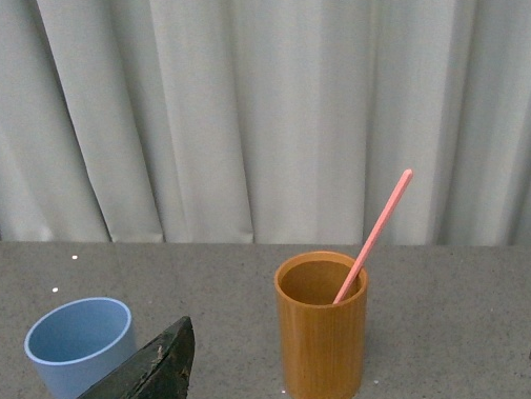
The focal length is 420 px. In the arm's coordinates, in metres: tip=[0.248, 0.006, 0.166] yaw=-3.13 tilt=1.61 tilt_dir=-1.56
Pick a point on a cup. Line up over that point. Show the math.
Cup: pixel (321, 331)
Spot straight below the gripper: below the picture
Error right in the picture: about -0.016 m
Error up in the picture: about 0.192 m
Picture right, in the arm's axes = (cos(yaw), sin(yaw)) = (cos(-3.13), sin(-3.13)) = (-1.000, -0.012)
Picture up, in the arm's axes = (-sin(yaw), cos(yaw)) = (0.012, -1.000)
Move = error right * picture right + error up * picture up = -0.016 * (-1.000, -0.012) + 0.192 * (0.012, -1.000) = (0.018, -0.192) m
Goal = tip + move = (0.248, 0.006) + (0.018, -0.192) = (0.266, -0.186) m
Distance to move = sqrt(0.018^2 + (-0.192)^2) = 0.193 m
Lined up before moving (within 0.02 m)? 0.193 >= 0.02, so no
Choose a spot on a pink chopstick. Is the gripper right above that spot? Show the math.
Pink chopstick: pixel (399, 191)
Spot straight below the gripper: below the picture
Error right in the picture: about 0.054 m
Error up in the picture: about 0.255 m
Picture right, in the arm's axes = (cos(yaw), sin(yaw)) = (cos(-3.13), sin(-3.13)) = (-1.000, -0.012)
Picture up, in the arm's axes = (-sin(yaw), cos(yaw)) = (0.012, -1.000)
Move = error right * picture right + error up * picture up = 0.054 * (-1.000, -0.012) + 0.255 * (0.012, -1.000) = (-0.051, -0.256) m
Goal = tip + move = (0.248, 0.006) + (-0.051, -0.256) = (0.197, -0.250) m
Distance to move = sqrt((-0.051)^2 + (-0.256)^2) = 0.261 m
Lined up (within 0.02 m)? 0.261 >= 0.02, so no
